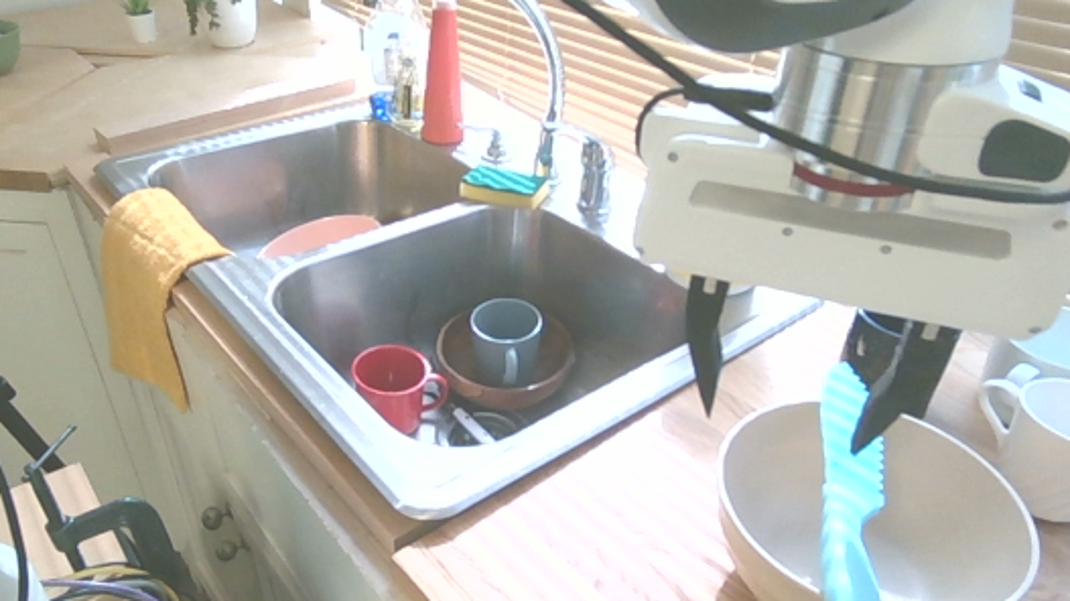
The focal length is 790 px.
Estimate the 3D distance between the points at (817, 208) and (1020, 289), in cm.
9.2
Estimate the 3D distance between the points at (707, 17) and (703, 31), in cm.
0.7
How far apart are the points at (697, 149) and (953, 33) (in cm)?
11.4
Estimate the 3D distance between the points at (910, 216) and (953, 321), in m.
0.057
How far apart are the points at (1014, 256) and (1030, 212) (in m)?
0.024
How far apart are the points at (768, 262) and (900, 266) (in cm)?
5.8
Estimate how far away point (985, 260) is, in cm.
35.1
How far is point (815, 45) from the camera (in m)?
0.329
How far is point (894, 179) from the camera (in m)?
0.342
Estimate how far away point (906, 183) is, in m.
0.344
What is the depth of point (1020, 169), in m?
0.314
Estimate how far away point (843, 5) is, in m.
0.267
